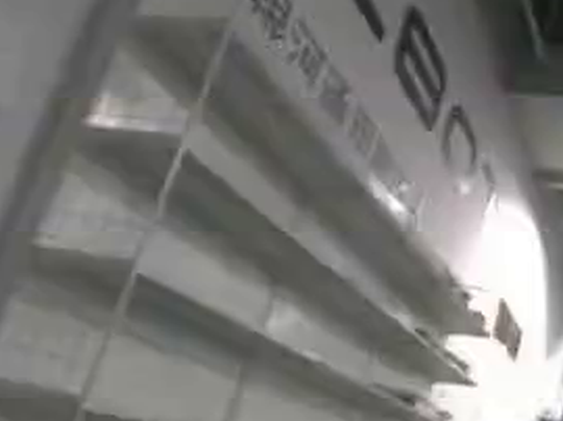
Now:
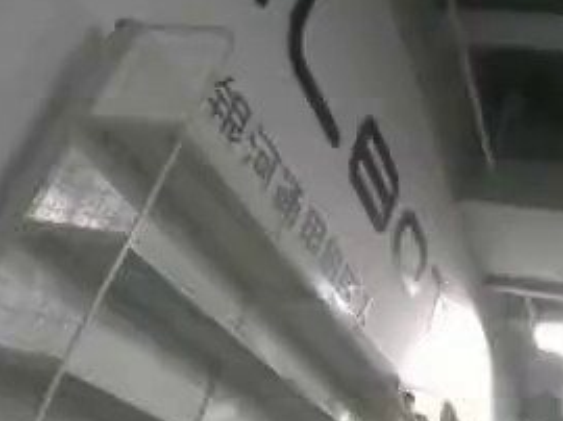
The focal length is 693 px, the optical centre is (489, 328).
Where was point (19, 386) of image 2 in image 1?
[97, 288]
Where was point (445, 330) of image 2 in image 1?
[498, 229]
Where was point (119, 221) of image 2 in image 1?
[173, 124]
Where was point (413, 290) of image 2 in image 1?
[465, 189]
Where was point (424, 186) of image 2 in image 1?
[472, 79]
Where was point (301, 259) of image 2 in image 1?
[351, 158]
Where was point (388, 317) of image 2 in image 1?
[441, 216]
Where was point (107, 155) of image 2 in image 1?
[155, 57]
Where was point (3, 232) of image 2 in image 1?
[66, 137]
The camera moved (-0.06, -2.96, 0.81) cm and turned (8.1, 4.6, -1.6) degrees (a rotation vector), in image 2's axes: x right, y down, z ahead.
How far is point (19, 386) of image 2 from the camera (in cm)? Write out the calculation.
In image 1: (97, 288)
Lens distortion: too large to triangulate
Depth by eye ~ 162.2 cm
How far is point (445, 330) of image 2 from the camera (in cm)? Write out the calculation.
In image 1: (498, 229)
Lens distortion: small
Without the rotation = (498, 229) rotated by (-8.1, -4.6, 1.6) degrees = (444, 327)
Disparity in y = 327 - 330 = -3 px, too small to triangulate
Depth by eye ~ 578.1 cm
